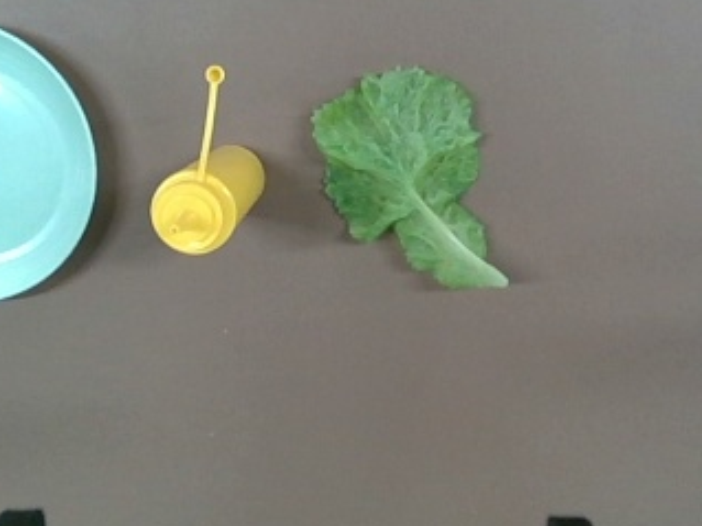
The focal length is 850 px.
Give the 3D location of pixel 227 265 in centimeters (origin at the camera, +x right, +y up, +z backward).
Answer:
(-9.0, -0.1, -62.7)

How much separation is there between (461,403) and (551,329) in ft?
0.29

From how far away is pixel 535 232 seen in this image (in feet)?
2.02

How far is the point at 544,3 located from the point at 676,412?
0.32 meters

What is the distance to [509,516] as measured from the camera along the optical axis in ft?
2.20

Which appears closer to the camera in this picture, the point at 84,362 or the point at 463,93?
the point at 463,93

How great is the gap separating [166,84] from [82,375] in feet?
0.75

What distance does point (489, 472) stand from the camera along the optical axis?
2.170 ft

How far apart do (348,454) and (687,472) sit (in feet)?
0.86

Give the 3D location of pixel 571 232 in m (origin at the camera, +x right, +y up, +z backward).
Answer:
(0.160, 0.023, -0.617)

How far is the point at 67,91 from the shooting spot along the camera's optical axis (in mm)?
573

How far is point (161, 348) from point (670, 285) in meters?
0.38

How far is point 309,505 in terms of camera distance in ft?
2.20

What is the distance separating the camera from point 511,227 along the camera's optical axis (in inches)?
24.29

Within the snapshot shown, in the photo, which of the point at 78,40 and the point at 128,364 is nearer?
the point at 78,40

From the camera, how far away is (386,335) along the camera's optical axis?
637 mm

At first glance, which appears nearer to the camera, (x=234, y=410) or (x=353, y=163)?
(x=353, y=163)

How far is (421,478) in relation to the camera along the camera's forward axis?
0.66 m

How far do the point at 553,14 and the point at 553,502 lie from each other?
36.9 cm

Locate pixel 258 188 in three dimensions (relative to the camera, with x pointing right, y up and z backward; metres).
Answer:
(-0.063, 0.052, -0.587)

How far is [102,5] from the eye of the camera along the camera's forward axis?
1.916 feet
